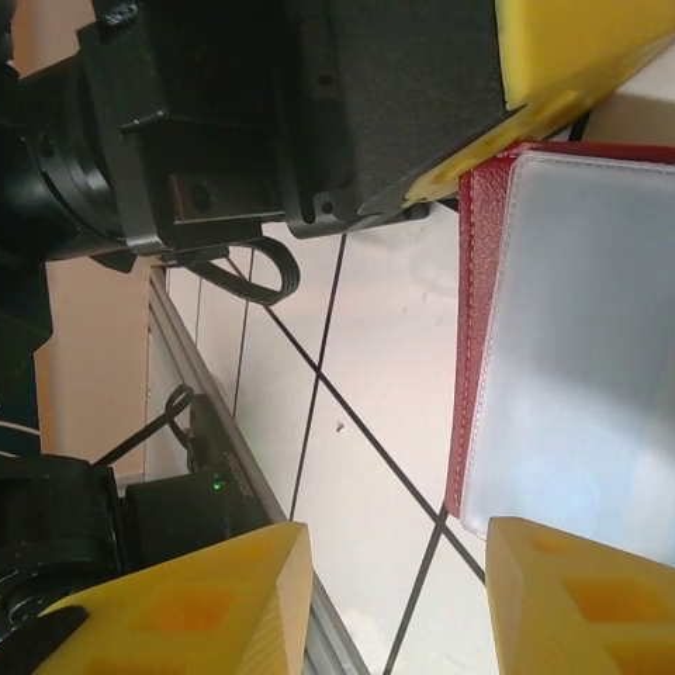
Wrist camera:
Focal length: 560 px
the dark strip @ column 394, row 647 ahead of fingertips along the approach axis (metres): 0.076
EE-frame vertical error the dark strip @ column 394, row 647 (metres): 0.136 down
